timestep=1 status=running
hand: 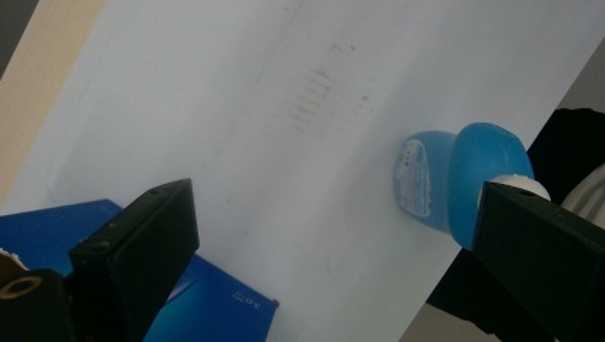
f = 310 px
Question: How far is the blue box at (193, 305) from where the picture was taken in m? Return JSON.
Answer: {"estimate_m": 0.279}

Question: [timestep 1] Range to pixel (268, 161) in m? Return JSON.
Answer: {"estimate_m": 0.355}

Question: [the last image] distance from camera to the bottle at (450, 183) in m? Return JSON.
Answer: {"estimate_m": 0.195}

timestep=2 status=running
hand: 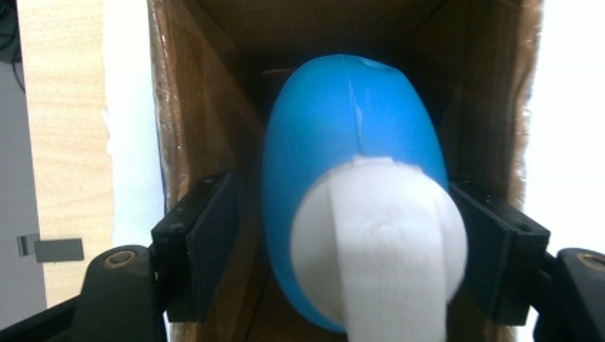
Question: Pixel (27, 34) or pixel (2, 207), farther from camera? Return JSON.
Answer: {"estimate": "pixel (2, 207)"}

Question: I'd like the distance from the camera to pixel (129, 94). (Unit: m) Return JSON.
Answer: {"estimate_m": 0.247}

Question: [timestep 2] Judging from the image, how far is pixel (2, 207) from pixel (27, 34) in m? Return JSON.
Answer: {"estimate_m": 0.896}

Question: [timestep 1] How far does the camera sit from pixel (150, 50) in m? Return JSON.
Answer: {"estimate_m": 0.358}

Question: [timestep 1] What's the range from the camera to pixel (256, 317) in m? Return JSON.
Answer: {"estimate_m": 0.313}

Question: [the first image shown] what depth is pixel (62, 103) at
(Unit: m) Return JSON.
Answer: {"estimate_m": 0.370}

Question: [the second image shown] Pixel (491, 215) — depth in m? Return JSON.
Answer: {"estimate_m": 0.072}

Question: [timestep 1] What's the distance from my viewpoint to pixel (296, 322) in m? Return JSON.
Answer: {"estimate_m": 0.363}

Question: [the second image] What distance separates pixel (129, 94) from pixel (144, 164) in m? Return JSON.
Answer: {"estimate_m": 0.057}

